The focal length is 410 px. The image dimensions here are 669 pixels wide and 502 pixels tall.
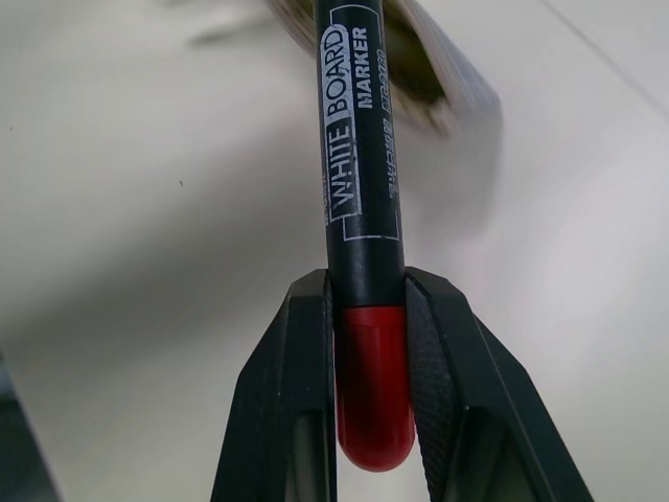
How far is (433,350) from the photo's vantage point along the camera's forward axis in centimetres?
7.0

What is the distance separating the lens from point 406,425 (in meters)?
0.08

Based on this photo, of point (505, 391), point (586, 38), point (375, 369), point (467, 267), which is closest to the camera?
point (505, 391)

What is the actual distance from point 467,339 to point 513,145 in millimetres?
211

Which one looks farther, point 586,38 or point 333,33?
point 586,38

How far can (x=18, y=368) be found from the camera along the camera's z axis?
6.76 inches

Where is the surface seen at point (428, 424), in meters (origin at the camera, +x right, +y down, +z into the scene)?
(0.017, 0.031, 0.072)

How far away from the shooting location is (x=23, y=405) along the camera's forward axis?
0.17m

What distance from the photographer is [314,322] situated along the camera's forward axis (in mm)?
72

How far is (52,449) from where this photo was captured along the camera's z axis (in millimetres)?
159

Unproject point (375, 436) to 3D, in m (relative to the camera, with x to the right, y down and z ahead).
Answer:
(0.009, 0.038, 0.083)

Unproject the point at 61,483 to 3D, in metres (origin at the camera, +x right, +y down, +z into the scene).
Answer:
(-0.101, 0.088, 0.154)

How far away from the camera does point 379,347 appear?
0.276ft

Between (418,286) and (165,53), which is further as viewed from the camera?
(165,53)

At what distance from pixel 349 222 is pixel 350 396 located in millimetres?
37

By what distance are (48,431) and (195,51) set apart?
0.677 feet

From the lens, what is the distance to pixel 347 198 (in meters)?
0.09

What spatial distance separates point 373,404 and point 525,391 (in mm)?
31

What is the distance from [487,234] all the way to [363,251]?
0.15 meters

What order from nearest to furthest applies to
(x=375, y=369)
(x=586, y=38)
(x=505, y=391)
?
(x=505, y=391), (x=375, y=369), (x=586, y=38)

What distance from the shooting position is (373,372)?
3.29 inches

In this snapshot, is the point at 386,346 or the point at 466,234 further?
the point at 466,234
